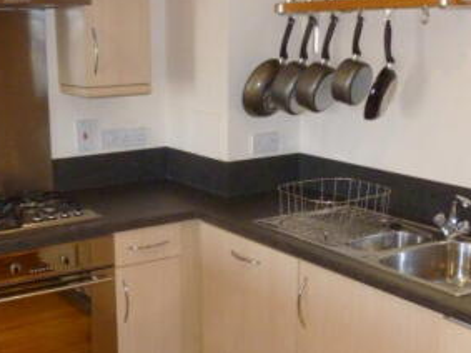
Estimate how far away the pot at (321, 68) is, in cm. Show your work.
Edges: (330, 16), (325, 110)
Physical span ≈ 35.8 cm
Span in pixels = √((330 - 325)² + (110 - 16)²) = 94 px
Focal length ≈ 700 px
Distance from the camera = focal length · physical span / span in pixels = 700 · 35.8 / 94 = 266.6 cm
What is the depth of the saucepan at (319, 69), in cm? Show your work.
Edges: (329, 16), (324, 111)
Physical span ≈ 36.4 cm
Span in pixels = √((329 - 324)² + (111 - 16)²) = 95 px
Distance from the camera = focal length · physical span / span in pixels = 700 · 36.4 / 95 = 268.2 cm
